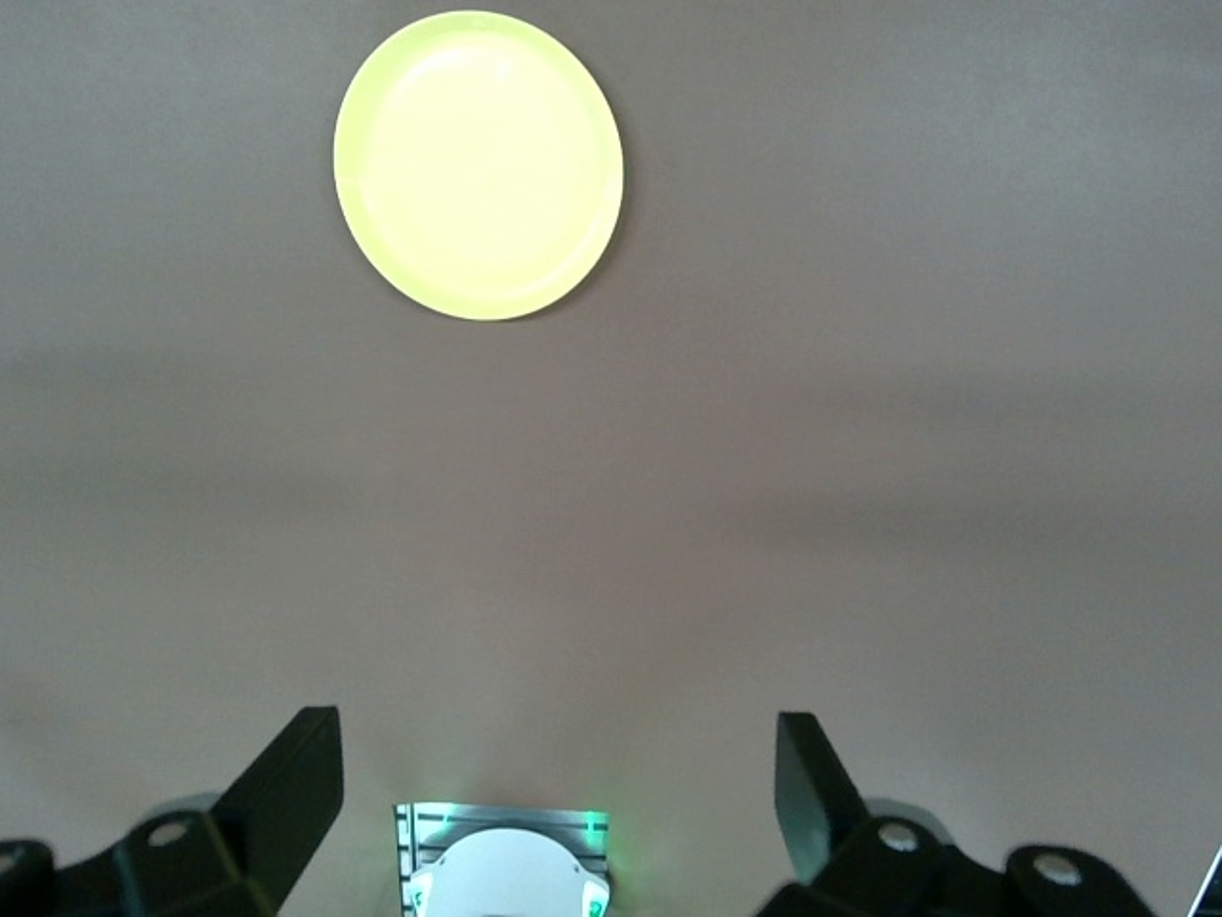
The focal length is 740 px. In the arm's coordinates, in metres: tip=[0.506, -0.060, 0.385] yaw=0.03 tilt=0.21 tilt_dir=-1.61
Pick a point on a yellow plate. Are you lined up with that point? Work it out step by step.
Yellow plate: at (478, 138)
Spot straight below the gripper: (602, 371)
Gap right in the picture: about -0.078 m
Gap up in the picture: about 0.155 m
Picture right, in the arm's axes = (cos(yaw), sin(yaw)) = (cos(0.03), sin(0.03)) = (1.000, 0.030)
Picture up, in the arm's axes = (-sin(yaw), cos(yaw)) = (-0.030, 1.000)
Move = gap right * picture right + gap up * picture up = -0.078 * (1.000, 0.030) + 0.155 * (-0.030, 1.000) = (-0.083, 0.153) m
New position = tip + move = (0.506, -0.060) + (-0.083, 0.153) = (0.423, 0.093) m
Distance to move = sqrt((-0.083)^2 + 0.153^2) = 0.174 m
Lined up (within 0.02 m)? 0.174 >= 0.02, so no
